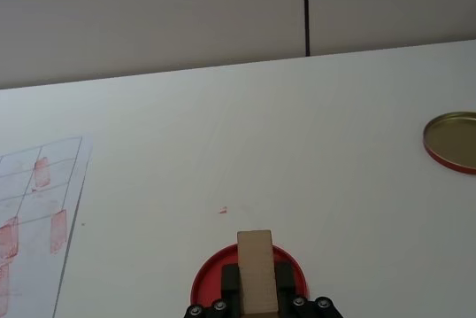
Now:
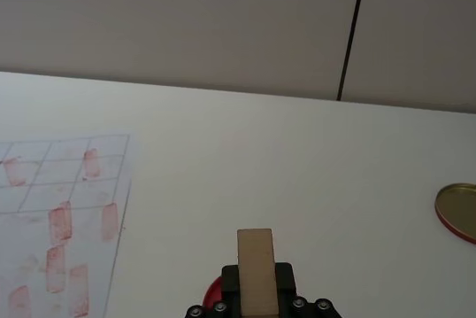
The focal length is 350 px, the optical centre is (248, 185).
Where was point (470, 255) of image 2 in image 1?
[473, 190]
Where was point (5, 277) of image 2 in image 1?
out of view
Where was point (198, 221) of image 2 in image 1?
[154, 210]
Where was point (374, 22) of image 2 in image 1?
out of view
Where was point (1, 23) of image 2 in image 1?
out of view
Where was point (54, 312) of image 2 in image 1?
out of view
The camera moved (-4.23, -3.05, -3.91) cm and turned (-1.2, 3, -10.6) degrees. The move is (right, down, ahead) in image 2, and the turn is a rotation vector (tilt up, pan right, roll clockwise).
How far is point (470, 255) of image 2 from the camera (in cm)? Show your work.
Same point in image 1: (473, 190)
Lens distortion: small
With the camera's turn undone = (473, 190) rotated by (1.2, -3, 10.6) degrees = (444, 221)
Parallax in y = 221 − 255 = -34 px
Pixels from centre = 221 − 185 = 36 px
Depth = (focal length × move down − pixels from centre × move ahead) ÷ parallax = (350 × (-3.05) − 36 × (-3.91)) ÷ (-34) = (-1067.5 − (-140.76)) ÷ (-34) = -926.74 ÷ (-34) = 27.3 cm
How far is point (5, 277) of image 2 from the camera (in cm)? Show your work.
Same point in image 1: out of view, so can't triangulate
Estimated depth ≈ 25.6 cm
